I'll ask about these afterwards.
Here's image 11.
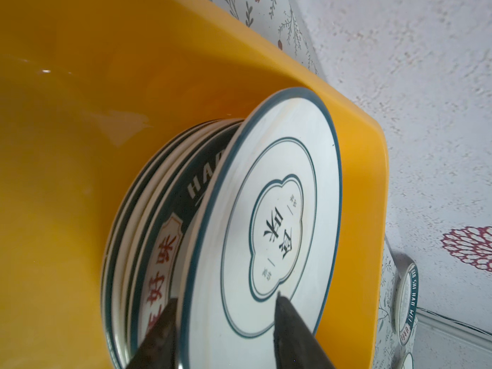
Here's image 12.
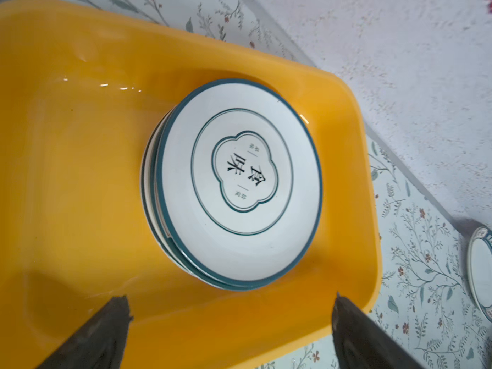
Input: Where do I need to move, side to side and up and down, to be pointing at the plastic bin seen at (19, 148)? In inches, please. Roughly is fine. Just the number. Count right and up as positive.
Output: -6, +1
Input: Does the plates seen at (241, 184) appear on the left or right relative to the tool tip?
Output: right
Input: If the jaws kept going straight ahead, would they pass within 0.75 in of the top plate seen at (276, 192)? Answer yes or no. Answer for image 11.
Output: no
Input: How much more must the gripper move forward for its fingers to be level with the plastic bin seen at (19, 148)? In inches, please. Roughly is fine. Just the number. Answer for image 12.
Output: 4
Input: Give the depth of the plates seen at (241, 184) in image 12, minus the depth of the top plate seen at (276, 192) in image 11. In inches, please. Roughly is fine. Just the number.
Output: 4
